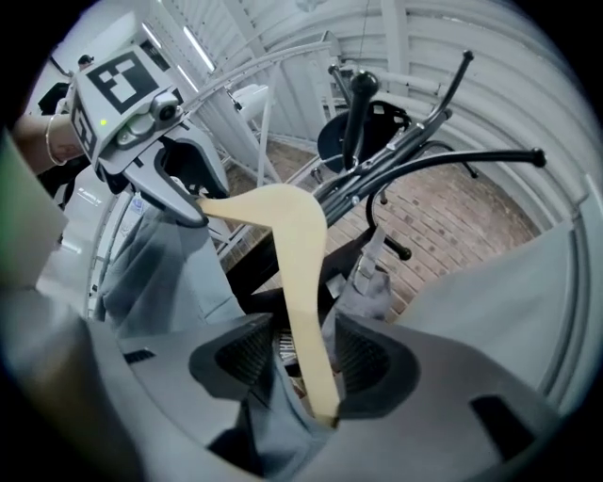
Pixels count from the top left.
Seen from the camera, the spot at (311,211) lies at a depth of 12.0 cm.
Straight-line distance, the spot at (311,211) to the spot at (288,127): 119.4 cm.
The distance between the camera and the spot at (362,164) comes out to 16.2 cm.
